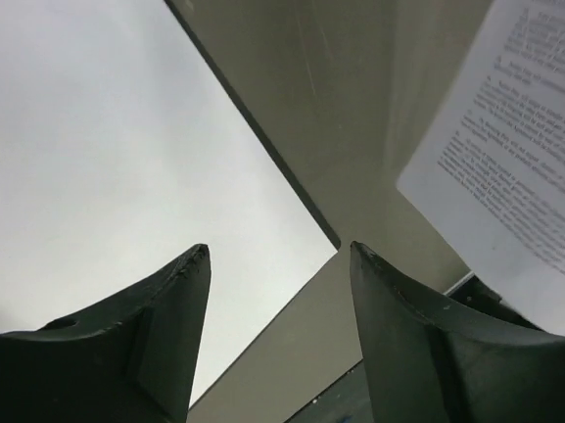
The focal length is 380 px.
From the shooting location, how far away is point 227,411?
1.142 feet

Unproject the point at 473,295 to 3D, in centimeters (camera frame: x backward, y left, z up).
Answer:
(-50.3, -25.0, -10.9)

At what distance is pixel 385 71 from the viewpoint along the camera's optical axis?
338mm

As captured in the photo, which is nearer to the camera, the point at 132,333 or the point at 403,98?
the point at 132,333

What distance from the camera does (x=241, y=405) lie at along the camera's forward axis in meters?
0.355

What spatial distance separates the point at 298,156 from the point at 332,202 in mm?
59

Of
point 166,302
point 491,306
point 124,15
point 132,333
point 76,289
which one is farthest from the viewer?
point 491,306

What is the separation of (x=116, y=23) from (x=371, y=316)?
0.214m

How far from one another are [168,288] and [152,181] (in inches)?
6.72

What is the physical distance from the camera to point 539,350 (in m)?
0.045

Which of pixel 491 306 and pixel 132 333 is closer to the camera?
pixel 132 333

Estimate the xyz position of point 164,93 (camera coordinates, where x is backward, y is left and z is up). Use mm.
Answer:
(-243, 76, 76)

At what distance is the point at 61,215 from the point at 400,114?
29.6 cm

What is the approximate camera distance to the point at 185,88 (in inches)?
9.78

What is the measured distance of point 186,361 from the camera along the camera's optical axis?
113 millimetres

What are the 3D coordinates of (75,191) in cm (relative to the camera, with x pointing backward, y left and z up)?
(-23.1, 12.7, 1.2)

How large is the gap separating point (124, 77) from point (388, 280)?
0.202 metres

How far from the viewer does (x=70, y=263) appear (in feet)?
0.789

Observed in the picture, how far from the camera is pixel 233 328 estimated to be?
0.323 m

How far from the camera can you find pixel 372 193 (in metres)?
0.369

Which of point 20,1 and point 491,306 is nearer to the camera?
point 20,1

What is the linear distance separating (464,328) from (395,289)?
1.06 inches

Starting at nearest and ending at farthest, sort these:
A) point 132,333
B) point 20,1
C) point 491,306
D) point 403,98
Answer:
1. point 132,333
2. point 20,1
3. point 403,98
4. point 491,306
